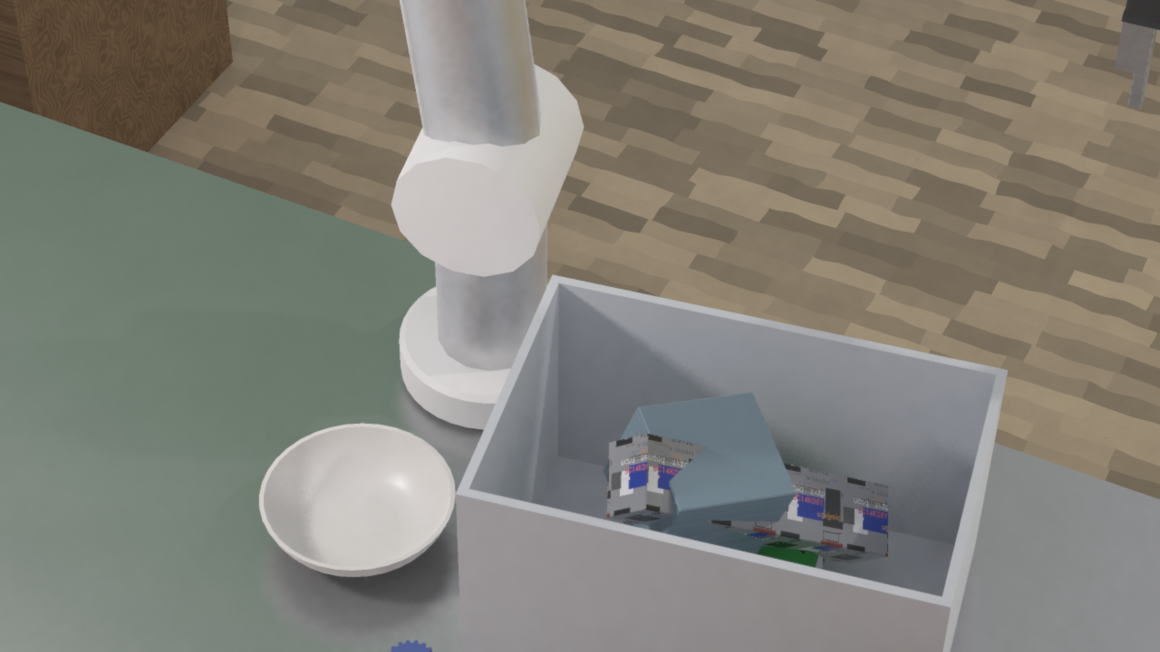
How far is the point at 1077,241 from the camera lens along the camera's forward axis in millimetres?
3134

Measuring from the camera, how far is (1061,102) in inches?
131.08

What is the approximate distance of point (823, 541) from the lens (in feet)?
5.17

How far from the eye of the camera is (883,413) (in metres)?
1.62

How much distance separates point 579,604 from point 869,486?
215 mm

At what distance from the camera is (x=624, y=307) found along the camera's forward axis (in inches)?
63.76

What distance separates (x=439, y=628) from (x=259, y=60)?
1865 millimetres

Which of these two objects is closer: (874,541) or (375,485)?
(874,541)

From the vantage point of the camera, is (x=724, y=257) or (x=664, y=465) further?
(x=724, y=257)

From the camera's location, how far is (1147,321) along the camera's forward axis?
9.946 feet

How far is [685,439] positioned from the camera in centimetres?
152.9

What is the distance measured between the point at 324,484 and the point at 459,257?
0.620ft

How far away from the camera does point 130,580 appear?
1.66m

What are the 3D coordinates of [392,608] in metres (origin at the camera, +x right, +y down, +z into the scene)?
(-0.124, 0.187, 1.644)

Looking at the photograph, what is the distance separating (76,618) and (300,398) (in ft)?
0.79

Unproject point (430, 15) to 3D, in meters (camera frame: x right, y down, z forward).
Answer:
(-0.092, -0.193, 1.543)

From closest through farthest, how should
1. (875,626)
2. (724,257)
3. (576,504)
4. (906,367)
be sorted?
(875,626) < (906,367) < (576,504) < (724,257)
